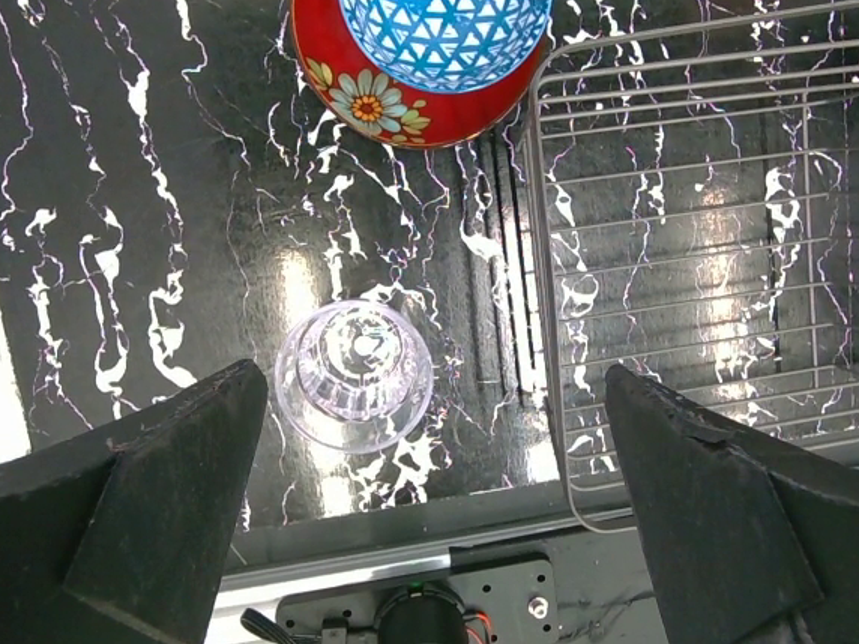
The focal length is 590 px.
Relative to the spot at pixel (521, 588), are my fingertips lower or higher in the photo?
higher
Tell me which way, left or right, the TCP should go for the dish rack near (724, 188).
right
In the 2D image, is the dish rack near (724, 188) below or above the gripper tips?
above
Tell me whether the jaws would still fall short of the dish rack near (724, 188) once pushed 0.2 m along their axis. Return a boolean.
true
